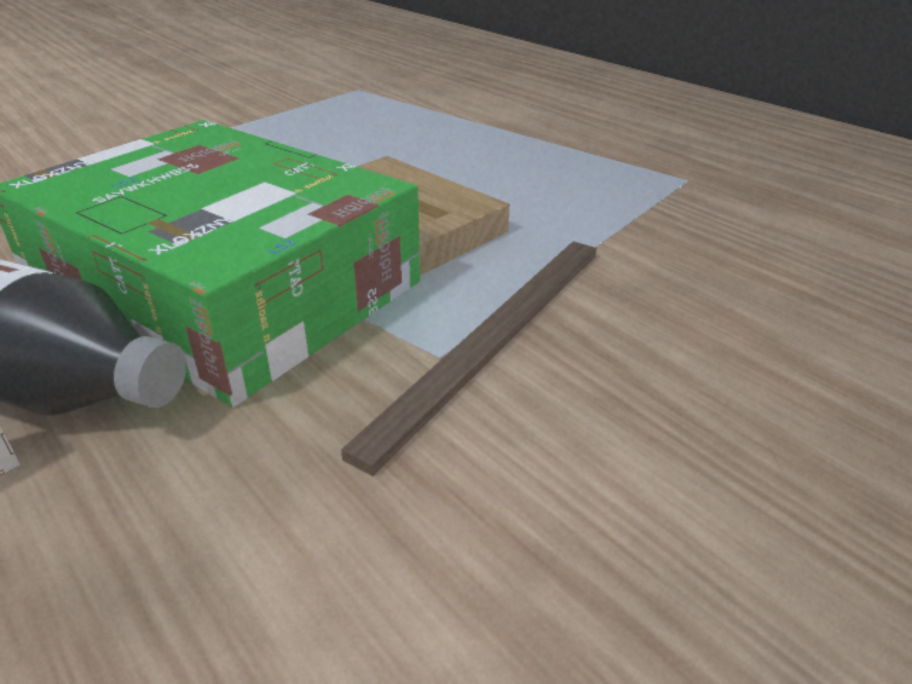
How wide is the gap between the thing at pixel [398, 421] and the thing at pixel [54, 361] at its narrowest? 3.3 inches.
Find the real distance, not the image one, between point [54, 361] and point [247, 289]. 3.4 inches.
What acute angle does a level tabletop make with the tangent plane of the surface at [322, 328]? 90°.
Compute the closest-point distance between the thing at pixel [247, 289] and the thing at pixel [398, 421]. 2.4 inches.
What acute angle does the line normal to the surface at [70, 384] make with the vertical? 89°.
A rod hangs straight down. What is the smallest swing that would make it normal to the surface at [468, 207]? 0°.
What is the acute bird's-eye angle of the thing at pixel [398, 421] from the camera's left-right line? 57°.
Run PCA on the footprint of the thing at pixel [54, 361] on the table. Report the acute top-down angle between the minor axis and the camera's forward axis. 21°.
